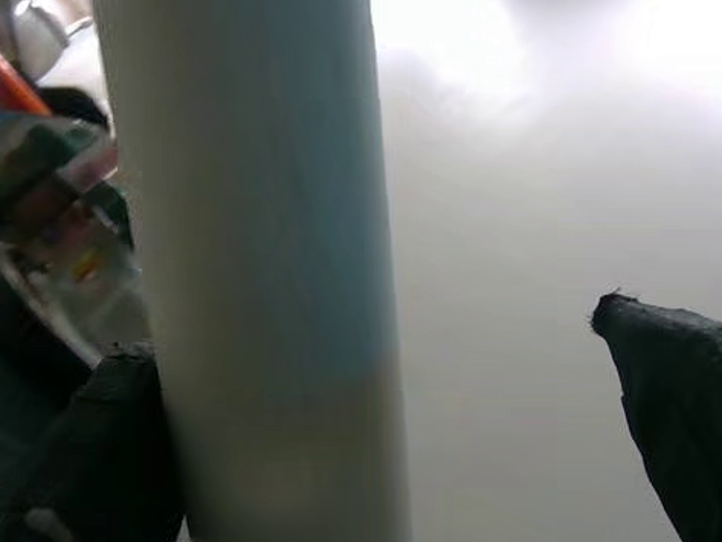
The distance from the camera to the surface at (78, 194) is 44 in.
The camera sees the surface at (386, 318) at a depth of 3 in.
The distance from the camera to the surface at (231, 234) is 3 in.
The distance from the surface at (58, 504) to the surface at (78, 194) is 46 in.
